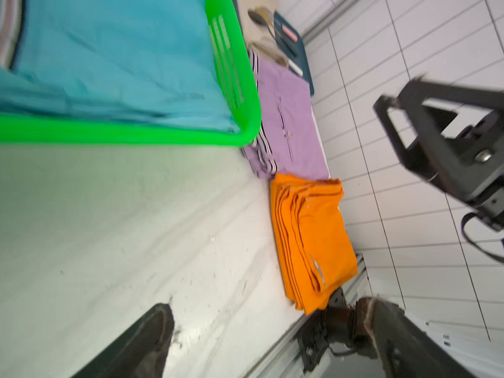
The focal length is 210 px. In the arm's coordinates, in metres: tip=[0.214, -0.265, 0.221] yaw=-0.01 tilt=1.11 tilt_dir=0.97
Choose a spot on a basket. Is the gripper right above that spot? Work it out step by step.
Basket: pixel (235, 60)
Spot straight below the gripper: (115, 290)
Offset right in the image ≈ 0.061 m
Offset up in the image ≈ 0.278 m
Image right, in the arm's axes = (cos(yaw), sin(yaw)) = (cos(-0.01), sin(-0.01)) = (1.000, -0.010)
Image up, in the arm's axes = (-sin(yaw), cos(yaw)) = (0.010, 1.000)
Move = offset right · image right + offset up · image up = 0.061 · (1.000, -0.010) + 0.278 · (0.010, 1.000) = (0.064, 0.277) m
Target = tip + move = (0.214, -0.265) + (0.064, 0.277) = (0.278, 0.012) m
Length of the move = √(0.064² + 0.277²) = 0.284 m
Lined up (within 0.02 m)? 0.284 ≥ 0.02, so no
